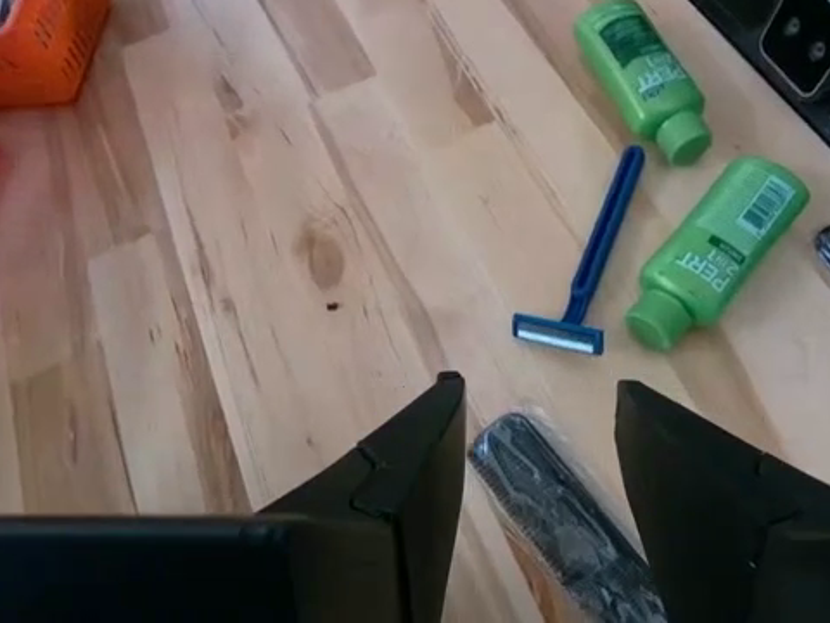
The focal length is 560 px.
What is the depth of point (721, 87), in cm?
31.0
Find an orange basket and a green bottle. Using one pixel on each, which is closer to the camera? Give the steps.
Orange basket: pixel (12, 66), depth ≈ 30.0 cm
Green bottle: pixel (697, 270), depth ≈ 23.6 cm
Depths: 23.6 < 30.0
Answer: green bottle
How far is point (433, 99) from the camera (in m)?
0.32
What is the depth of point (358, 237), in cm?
28.3
